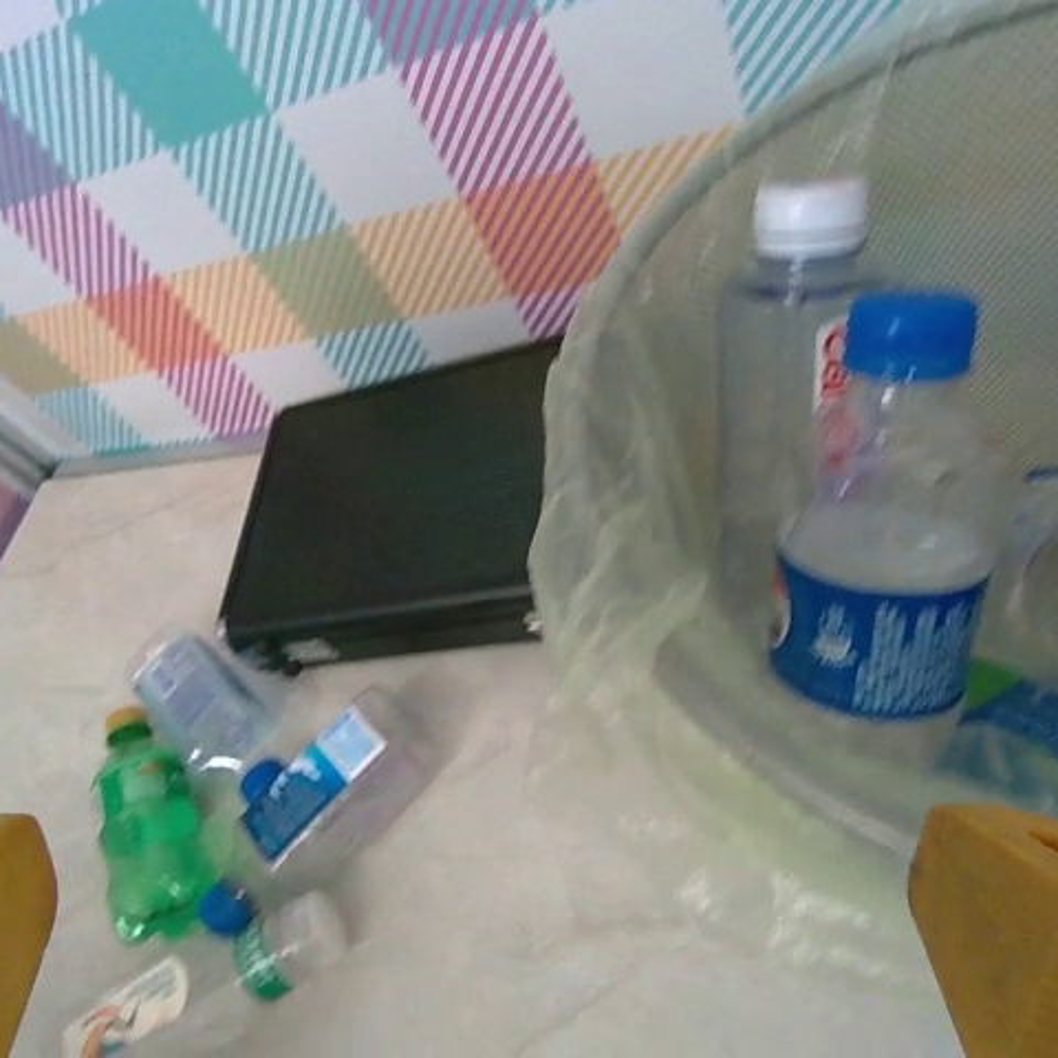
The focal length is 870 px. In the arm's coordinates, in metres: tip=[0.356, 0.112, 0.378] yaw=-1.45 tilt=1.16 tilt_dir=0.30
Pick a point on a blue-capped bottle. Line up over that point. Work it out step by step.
Blue-capped bottle: at (880, 552)
Spot straight below the gripper: below the picture
Gap right in the picture ≈ 0.064 m
Gap up in the picture ≈ 0.108 m
Picture right, in the arm's axes = (cos(yaw), sin(yaw)) = (cos(-1.45), sin(-1.45)) = (0.121, -0.993)
Picture up, in the arm's axes = (-sin(yaw), cos(yaw)) = (0.993, 0.121)
Move = gap right × picture right + gap up × picture up = 0.064 × (0.121, -0.993) + 0.108 × (0.993, 0.121) = (0.115, -0.050) m
Target = tip + move = (0.356, 0.112) + (0.115, -0.050) = (0.471, 0.062) m
Length of the move = √(0.115² + (-0.050)²) = 0.125 m
Already lined up (within 0.02 m)? 0.125 ≥ 0.02, so no
